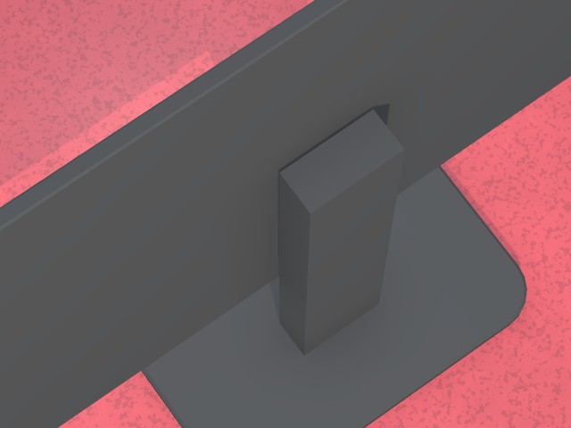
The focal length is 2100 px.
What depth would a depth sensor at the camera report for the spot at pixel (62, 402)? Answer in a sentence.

That's 1.094m.

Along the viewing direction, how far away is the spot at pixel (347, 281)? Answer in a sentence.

I'd say 1.148m.

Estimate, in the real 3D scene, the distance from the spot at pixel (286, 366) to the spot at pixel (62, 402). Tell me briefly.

Straight line: 0.185m.

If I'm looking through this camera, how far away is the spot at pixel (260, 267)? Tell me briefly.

About 1.118m.

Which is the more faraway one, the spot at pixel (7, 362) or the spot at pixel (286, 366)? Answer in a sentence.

The spot at pixel (286, 366), it's more distant.

